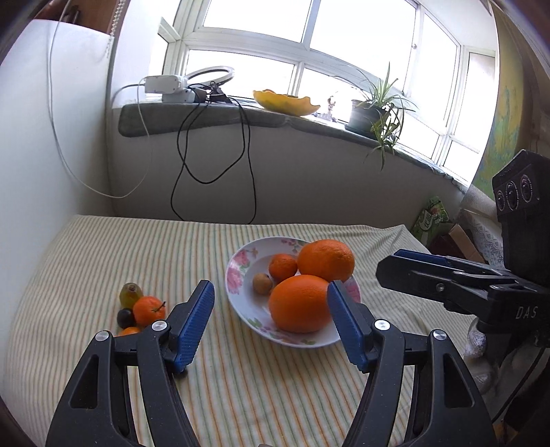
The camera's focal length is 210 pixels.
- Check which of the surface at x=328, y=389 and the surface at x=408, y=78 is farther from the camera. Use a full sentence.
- Between the surface at x=328, y=389 and the surface at x=408, y=78, the greater distance from the camera belongs to the surface at x=408, y=78.
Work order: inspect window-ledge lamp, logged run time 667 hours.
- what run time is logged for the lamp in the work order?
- The logged run time is 667 hours.
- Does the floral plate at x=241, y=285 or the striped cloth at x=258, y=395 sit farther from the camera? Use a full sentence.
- As for the floral plate at x=241, y=285 and the striped cloth at x=258, y=395, the farther away is the floral plate.
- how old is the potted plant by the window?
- can't tell from a photo
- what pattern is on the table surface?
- thin stripes
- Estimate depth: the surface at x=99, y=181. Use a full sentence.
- As far as I can tell, the surface at x=99, y=181 is 15.4 inches from the camera.
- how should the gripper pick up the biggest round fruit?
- gently, around its sides, without squeezing hard
